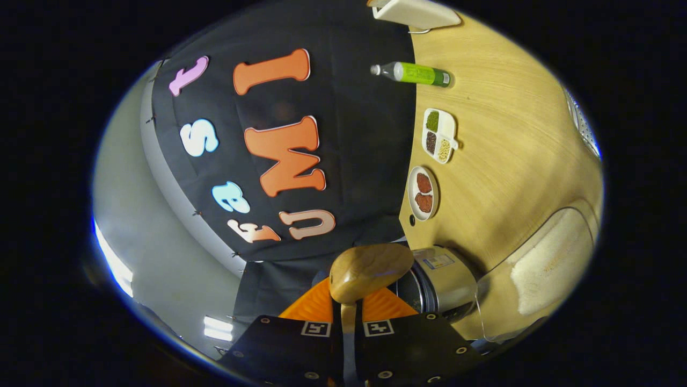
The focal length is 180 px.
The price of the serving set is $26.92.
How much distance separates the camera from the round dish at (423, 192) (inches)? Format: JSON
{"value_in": 22.7}
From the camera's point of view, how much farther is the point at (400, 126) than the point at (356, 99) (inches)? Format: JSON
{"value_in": 3.4}
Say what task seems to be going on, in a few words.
Possibly scooping or serving food
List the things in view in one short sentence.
There are colourful letters, a black cloth, a green-labelled bottle, two small dishes with contents, a metallic container, a wooden utensil and a wooden table.
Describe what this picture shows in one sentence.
A fisheye view shows a gripper holding a wooden utensil over a wooden table with a bottle and small dishes, beside a black cloth with colourful letters on it.
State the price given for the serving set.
$26.92
